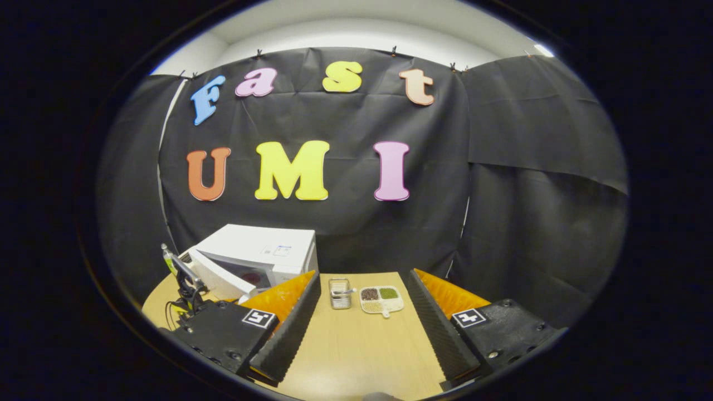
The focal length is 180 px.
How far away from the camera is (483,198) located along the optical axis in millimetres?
761

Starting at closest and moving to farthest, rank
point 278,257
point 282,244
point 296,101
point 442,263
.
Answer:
point 278,257, point 282,244, point 296,101, point 442,263

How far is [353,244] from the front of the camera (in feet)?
2.929

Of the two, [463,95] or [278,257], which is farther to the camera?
[463,95]

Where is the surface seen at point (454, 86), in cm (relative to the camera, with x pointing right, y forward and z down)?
(58.4, 72.4, -81.1)

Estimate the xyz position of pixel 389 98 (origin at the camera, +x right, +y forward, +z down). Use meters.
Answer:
(0.161, 0.737, -0.609)

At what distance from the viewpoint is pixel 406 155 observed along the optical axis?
80.8 cm

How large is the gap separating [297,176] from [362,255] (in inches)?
22.07

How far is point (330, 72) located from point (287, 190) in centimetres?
72.0

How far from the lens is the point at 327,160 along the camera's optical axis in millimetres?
793

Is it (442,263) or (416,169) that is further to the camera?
(442,263)

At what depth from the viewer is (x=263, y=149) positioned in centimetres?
72.8

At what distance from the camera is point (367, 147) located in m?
0.797

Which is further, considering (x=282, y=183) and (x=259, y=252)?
(x=282, y=183)

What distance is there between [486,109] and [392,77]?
534 mm

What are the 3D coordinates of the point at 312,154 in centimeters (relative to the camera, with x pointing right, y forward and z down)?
(-20.6, 77.8, -26.8)

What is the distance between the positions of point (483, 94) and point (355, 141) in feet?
2.628

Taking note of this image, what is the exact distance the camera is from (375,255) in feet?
3.031

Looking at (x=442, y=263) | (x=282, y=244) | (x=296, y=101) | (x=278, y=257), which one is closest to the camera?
(x=278, y=257)

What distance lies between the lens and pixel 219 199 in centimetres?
71.9

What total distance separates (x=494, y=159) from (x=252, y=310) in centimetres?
99.1

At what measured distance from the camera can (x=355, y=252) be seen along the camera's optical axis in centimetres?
90.6

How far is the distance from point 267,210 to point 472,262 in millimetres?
1130
